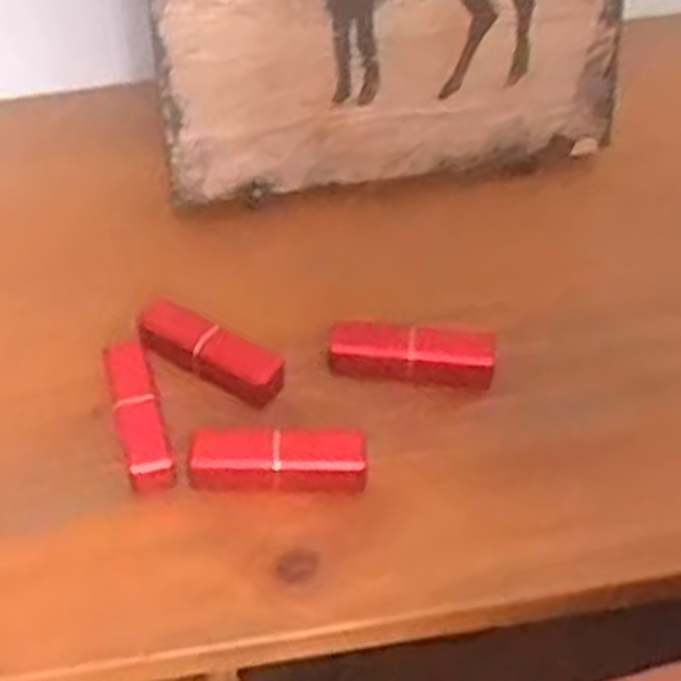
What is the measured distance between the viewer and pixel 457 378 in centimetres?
54.5

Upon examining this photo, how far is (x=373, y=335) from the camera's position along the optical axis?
555mm

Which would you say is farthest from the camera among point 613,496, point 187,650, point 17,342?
point 17,342

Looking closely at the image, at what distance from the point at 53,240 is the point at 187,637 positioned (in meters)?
0.252

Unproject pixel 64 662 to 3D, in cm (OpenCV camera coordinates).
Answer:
(-11.1, 12.9, 45.0)

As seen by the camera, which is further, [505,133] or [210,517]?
[505,133]

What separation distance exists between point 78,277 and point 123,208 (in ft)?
0.161

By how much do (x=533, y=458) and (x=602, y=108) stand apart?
0.763 ft

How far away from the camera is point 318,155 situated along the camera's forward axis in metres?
0.619

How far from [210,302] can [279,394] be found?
8.9 cm

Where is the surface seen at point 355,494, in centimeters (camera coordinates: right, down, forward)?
(0.5, 6.7, 50.3)

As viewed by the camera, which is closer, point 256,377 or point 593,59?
point 256,377

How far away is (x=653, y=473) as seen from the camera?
1.724ft

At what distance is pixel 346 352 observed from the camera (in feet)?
1.764

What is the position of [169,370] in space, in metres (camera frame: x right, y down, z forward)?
(-0.086, 0.015, 0.556)

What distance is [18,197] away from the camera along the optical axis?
0.635 metres

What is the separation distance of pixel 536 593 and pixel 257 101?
287 mm

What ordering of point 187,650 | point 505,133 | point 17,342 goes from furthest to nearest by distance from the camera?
point 505,133 > point 17,342 > point 187,650

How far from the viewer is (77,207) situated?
2.031ft

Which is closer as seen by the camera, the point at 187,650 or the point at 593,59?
the point at 187,650

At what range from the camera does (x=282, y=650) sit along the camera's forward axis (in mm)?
466

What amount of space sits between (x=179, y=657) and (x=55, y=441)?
13.1 cm

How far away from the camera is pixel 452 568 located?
488mm
